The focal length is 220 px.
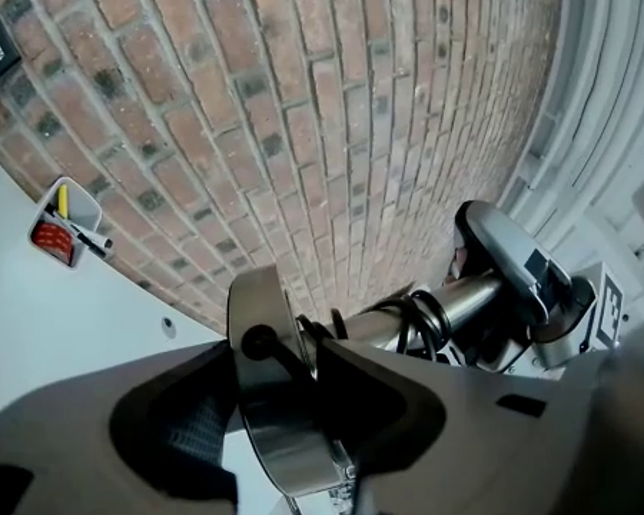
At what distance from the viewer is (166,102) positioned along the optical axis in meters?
0.19

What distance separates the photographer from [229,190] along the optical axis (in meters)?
0.35

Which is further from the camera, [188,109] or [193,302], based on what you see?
[193,302]

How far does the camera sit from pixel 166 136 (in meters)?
0.23

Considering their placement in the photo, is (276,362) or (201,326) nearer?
(276,362)

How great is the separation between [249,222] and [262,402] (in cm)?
39.8

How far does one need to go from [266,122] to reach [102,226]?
0.35 m

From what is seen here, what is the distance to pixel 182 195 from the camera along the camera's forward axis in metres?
0.31

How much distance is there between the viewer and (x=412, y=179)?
60.6cm

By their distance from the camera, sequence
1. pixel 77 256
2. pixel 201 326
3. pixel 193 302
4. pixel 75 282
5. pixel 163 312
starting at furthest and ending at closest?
pixel 201 326, pixel 193 302, pixel 163 312, pixel 75 282, pixel 77 256

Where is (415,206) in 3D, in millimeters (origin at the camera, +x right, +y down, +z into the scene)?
(332, -171, 739)

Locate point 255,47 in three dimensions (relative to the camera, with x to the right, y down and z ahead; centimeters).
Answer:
(-7.4, -27.6, 20.0)

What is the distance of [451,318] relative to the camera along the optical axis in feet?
0.51

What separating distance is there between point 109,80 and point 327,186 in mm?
428

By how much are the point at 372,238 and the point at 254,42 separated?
2.132 ft

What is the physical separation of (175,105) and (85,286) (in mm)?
333

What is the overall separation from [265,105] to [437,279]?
7.211ft

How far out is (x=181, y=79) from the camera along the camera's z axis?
0.599 feet

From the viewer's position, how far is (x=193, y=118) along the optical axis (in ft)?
0.75

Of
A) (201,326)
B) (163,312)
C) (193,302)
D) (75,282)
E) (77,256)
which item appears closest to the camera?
(77,256)

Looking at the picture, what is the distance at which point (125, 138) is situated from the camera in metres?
0.19

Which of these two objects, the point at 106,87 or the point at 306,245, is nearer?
the point at 106,87

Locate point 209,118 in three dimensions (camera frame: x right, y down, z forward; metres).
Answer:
(-0.153, -0.200, 0.242)
